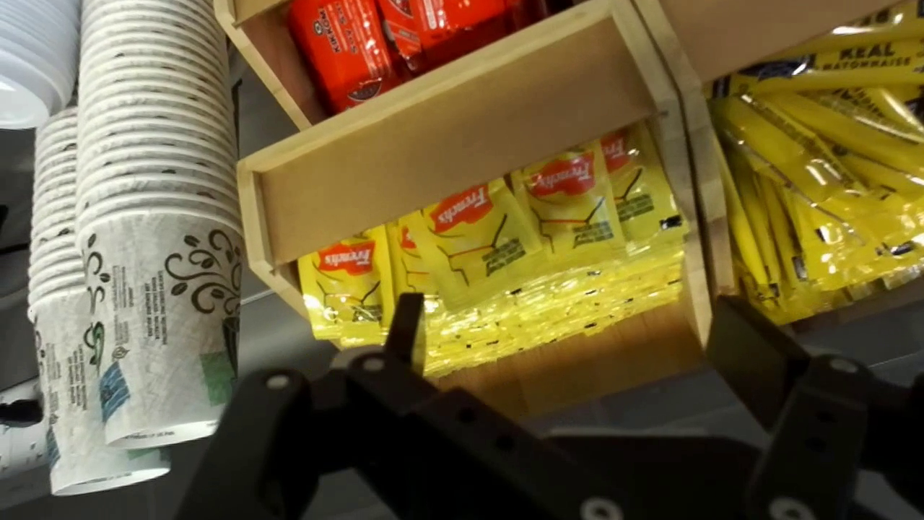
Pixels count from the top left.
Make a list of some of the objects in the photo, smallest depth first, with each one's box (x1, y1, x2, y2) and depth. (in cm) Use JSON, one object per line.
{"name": "yellow mayonnaise packet", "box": [705, 38, 924, 98], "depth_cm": 18.8}
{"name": "wooden condiment bin", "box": [216, 0, 892, 416], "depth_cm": 18.9}
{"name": "yellow mayonnaise packet", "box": [407, 178, 545, 310], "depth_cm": 19.9}
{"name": "yellow mayonnaise packet", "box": [511, 142, 626, 264], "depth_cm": 20.0}
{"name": "yellow mayonnaise packet", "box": [600, 124, 689, 255], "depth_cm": 20.1}
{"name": "yellow mayonnaise packet", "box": [712, 96, 865, 203], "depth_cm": 21.8}
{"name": "yellow mayonnaise packet", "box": [298, 226, 395, 347], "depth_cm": 22.4}
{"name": "patterned paper cup", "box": [80, 210, 243, 448], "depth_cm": 27.7}
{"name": "patterned paper cup", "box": [77, 191, 240, 234], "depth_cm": 28.7}
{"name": "patterned paper cup", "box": [78, 174, 239, 208], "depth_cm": 29.1}
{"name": "patterned paper cup", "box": [78, 159, 237, 200], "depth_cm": 30.5}
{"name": "patterned paper cup", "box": [32, 287, 170, 495], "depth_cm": 31.8}

